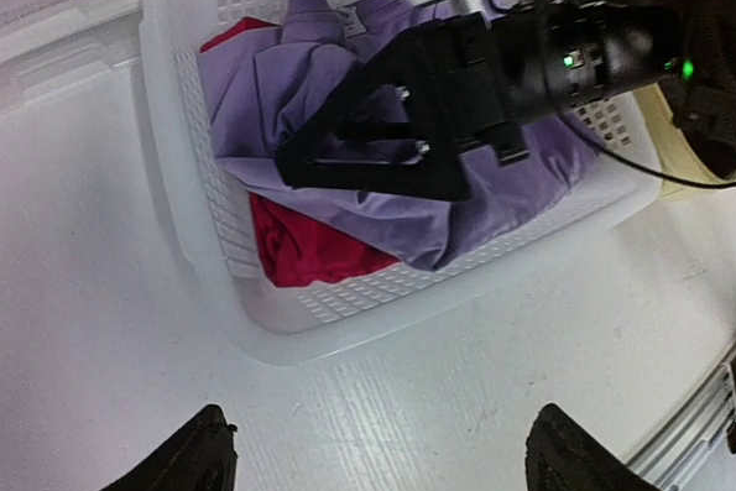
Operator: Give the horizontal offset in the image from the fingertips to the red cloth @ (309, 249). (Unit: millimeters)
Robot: left by 44
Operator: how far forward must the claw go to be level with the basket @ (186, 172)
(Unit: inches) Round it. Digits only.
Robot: 5
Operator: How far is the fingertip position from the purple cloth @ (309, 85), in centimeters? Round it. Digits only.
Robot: 21
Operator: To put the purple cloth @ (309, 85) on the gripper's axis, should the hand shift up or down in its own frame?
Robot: up
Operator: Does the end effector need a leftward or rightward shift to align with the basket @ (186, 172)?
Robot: left
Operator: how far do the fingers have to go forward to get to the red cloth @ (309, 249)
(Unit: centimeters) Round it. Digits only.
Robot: 16
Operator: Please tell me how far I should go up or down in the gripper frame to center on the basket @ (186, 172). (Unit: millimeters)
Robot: up by 25
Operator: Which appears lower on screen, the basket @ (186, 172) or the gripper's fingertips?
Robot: the gripper's fingertips
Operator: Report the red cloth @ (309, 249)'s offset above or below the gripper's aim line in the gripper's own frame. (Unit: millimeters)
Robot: down by 39
